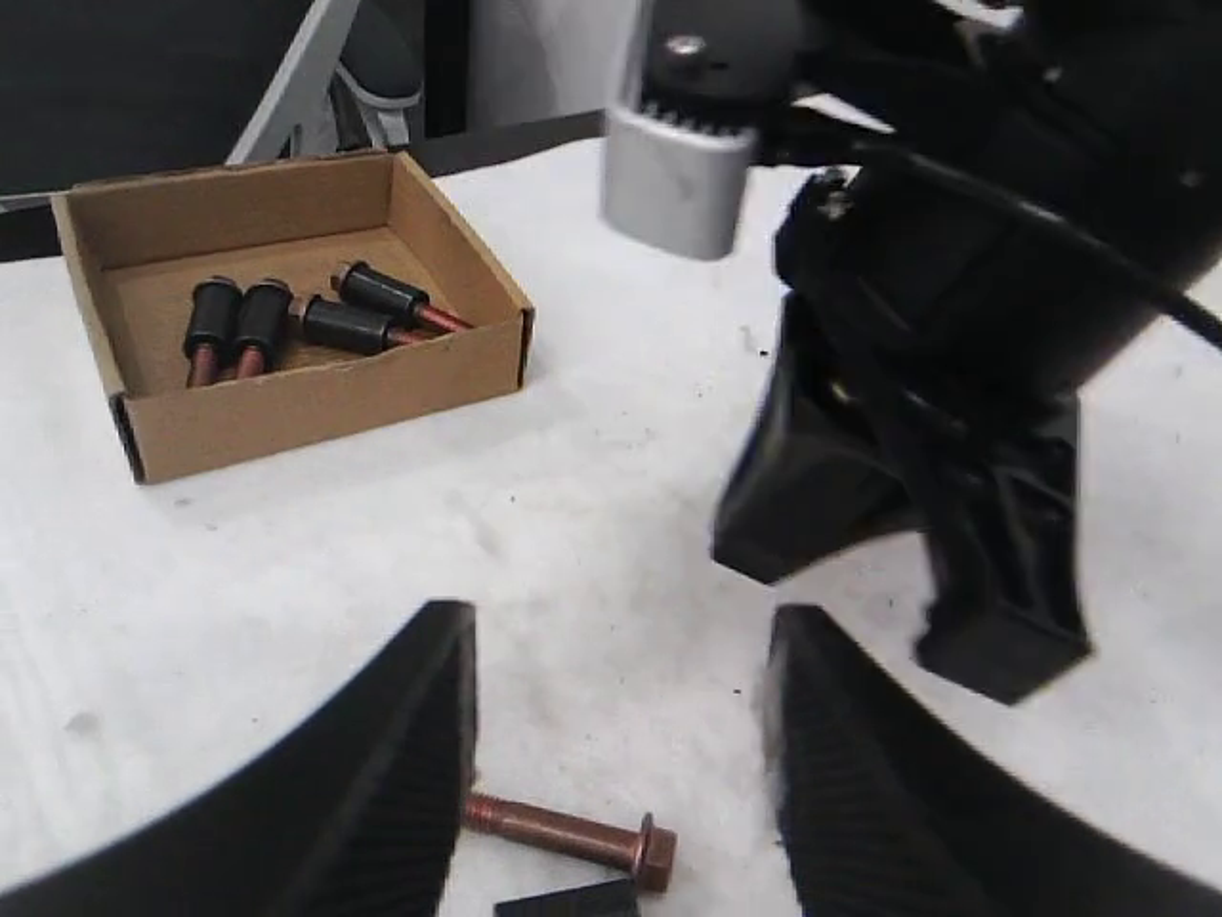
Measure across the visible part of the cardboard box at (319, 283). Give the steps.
Real size ≈ 15.4 cm
Opposite edges: (89, 343), (483, 242)
Apparent size = sqrt((483 - 89)^2 + (343 - 242)^2) = 407 px
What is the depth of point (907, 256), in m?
0.18
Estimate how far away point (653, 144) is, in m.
0.15
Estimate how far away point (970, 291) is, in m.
0.17
